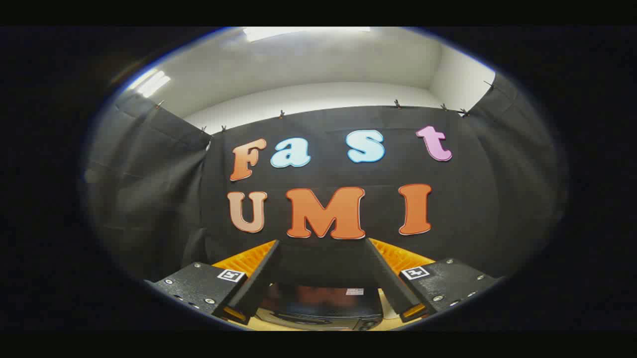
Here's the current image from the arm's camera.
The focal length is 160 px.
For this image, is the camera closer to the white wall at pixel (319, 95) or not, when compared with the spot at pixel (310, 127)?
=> No.
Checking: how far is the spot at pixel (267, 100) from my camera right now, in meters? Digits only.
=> 2.069
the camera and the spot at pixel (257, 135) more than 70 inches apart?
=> No.
